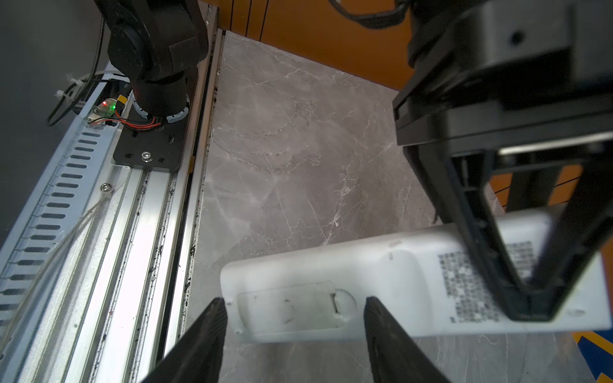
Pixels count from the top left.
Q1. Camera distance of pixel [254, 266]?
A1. 0.129m

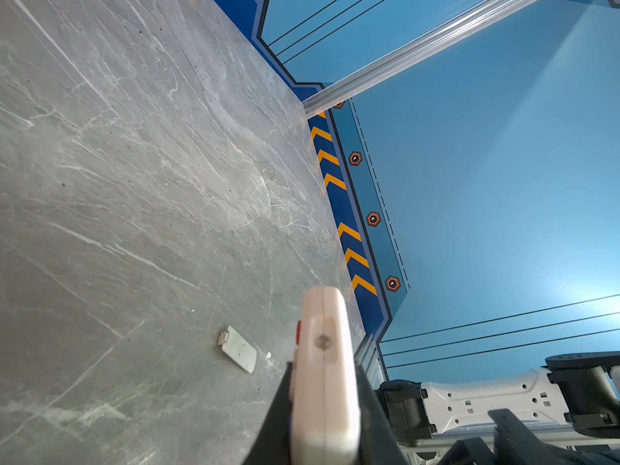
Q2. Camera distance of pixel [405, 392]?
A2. 0.440m

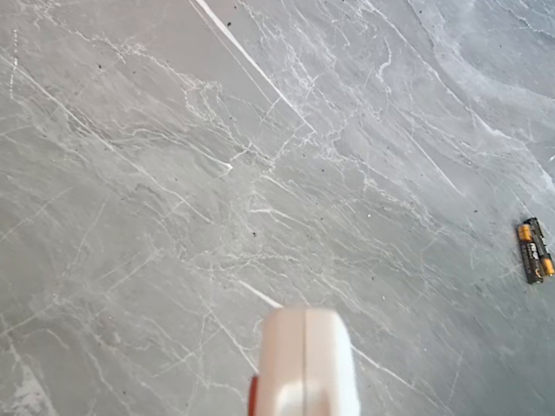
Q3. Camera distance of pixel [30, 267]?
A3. 0.256m

